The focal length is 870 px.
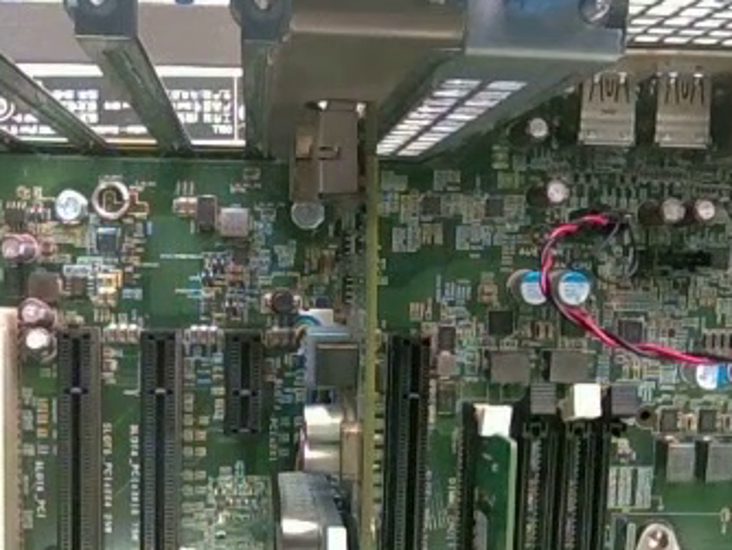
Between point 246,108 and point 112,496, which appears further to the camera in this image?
point 112,496

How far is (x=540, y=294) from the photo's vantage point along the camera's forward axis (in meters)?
0.224

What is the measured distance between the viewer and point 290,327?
0.708 feet

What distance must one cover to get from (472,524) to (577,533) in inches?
1.10

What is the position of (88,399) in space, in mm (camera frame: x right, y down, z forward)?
(-69, 31, 208)

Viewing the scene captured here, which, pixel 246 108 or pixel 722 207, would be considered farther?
pixel 722 207

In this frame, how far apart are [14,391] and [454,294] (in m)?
0.112

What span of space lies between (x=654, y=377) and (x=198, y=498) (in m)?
0.120

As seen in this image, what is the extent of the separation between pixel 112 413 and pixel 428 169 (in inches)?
3.92

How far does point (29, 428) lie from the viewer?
20.6 centimetres

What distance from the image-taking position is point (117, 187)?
21.0 centimetres

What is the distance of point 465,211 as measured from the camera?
0.222m

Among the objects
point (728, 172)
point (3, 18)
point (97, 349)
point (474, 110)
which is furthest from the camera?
point (728, 172)

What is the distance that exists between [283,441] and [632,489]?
91 mm

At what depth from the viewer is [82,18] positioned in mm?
105

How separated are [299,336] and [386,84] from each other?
0.325ft

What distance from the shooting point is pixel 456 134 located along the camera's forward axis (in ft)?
0.580

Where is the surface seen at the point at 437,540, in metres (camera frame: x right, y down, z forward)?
(0.018, 0.068, 0.220)

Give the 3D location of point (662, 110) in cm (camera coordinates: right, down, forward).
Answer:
(6.9, -3.8, 21.1)

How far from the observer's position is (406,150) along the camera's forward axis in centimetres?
19.9

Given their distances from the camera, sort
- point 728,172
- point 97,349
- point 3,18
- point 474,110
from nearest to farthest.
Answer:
point 3,18, point 474,110, point 97,349, point 728,172

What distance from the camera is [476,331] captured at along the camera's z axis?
0.222 m
